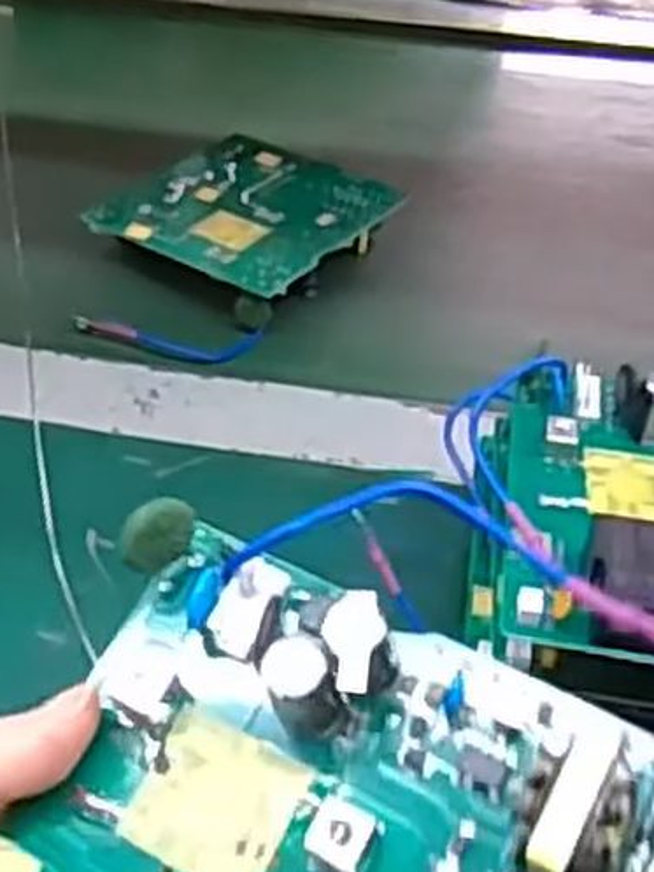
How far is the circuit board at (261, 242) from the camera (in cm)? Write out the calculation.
Endpoints: (82, 219), (402, 196)
Real size ≈ 16.3 cm
Size in the image = √((402 - 82)² + (219 - 196)²) = 321 px
Focal length ≈ 1270 px
Depth = focal length · real size / size in the image = 1270 · 16.3 / 321 = 64.5 cm
